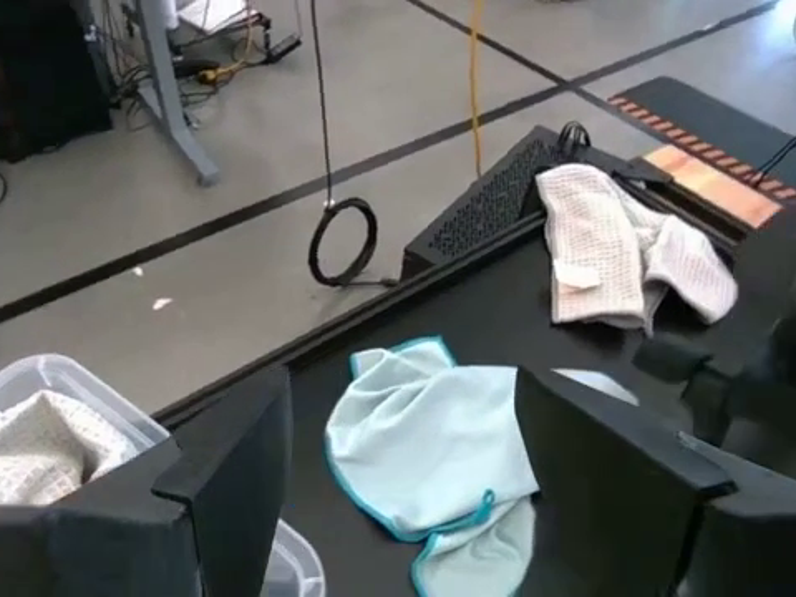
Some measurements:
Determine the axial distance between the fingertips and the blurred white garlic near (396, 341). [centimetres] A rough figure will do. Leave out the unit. not in this picture
